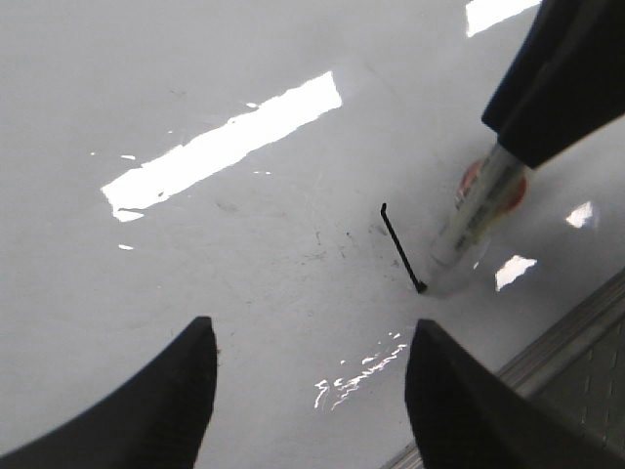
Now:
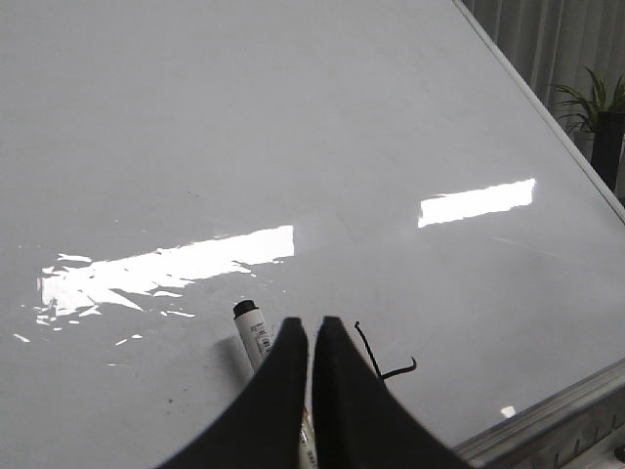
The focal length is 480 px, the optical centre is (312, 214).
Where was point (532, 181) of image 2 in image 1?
out of view
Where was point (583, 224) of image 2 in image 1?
out of view
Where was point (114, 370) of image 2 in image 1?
[144, 332]
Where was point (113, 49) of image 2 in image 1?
out of view
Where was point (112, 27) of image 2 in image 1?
out of view
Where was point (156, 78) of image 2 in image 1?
out of view
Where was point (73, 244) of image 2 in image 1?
[49, 195]
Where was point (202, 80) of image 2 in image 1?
out of view
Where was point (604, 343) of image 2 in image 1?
out of view
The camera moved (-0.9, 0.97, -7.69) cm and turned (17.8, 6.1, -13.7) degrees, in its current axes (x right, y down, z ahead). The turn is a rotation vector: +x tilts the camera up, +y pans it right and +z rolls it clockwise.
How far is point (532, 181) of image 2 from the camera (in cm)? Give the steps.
Match in image 1: out of view, so can't triangulate
Depth by eye: about 53.5 cm
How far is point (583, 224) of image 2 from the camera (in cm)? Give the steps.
Match in image 1: out of view, so can't triangulate
Depth by eye: about 52.9 cm
